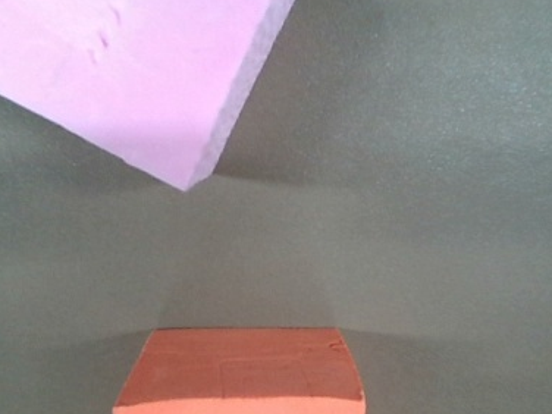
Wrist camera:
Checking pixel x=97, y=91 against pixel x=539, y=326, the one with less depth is pixel x=97, y=91.
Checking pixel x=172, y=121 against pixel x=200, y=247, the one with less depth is pixel x=172, y=121.
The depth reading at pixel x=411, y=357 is 19 centimetres.
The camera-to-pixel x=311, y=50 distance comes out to 18 centimetres.
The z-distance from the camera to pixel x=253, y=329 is 19 centimetres.
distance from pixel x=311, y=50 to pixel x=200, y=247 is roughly 7 centimetres
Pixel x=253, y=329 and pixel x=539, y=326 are 10 centimetres apart.
